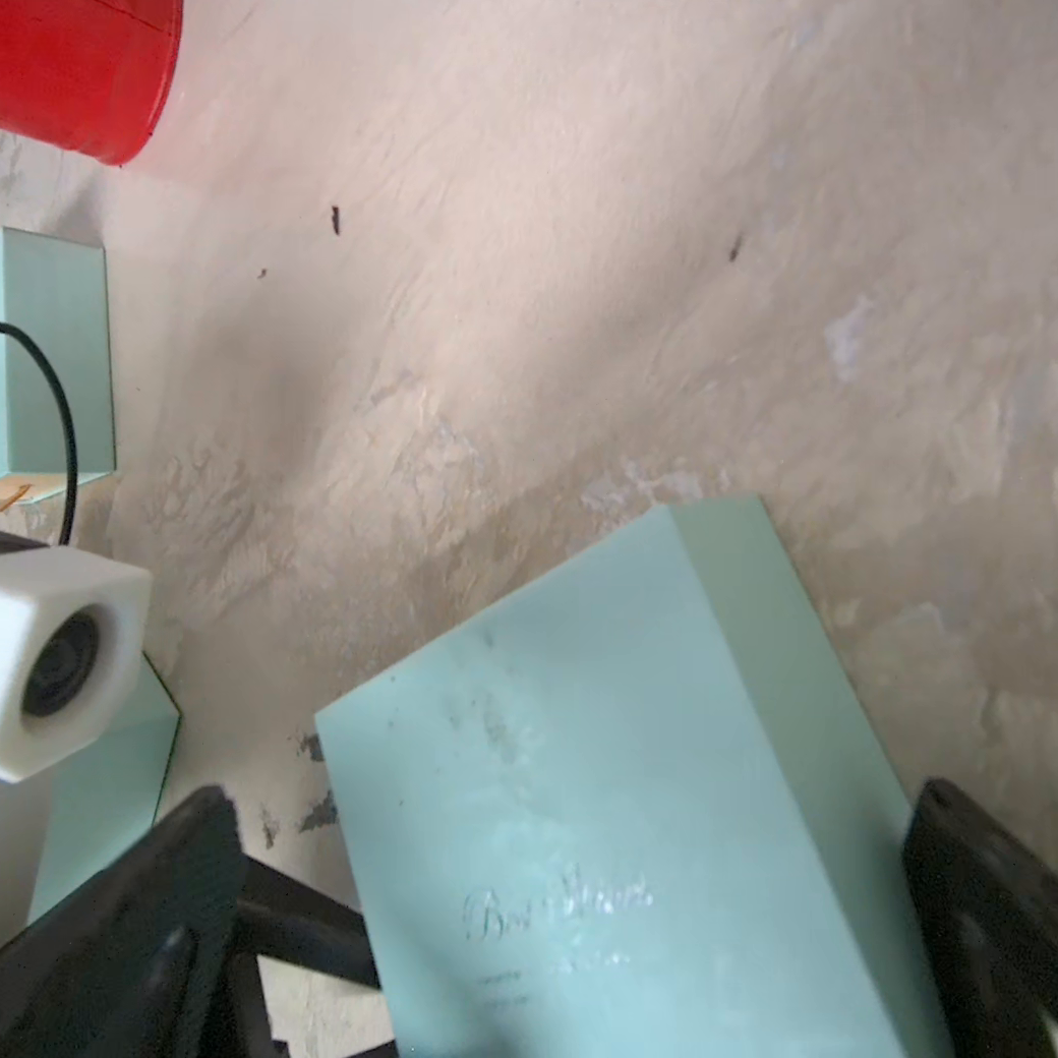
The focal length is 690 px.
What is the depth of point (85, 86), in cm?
25.1
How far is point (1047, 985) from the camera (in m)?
0.070
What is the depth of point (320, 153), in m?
0.210
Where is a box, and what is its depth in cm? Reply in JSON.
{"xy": [623, 801], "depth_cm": 9.8}
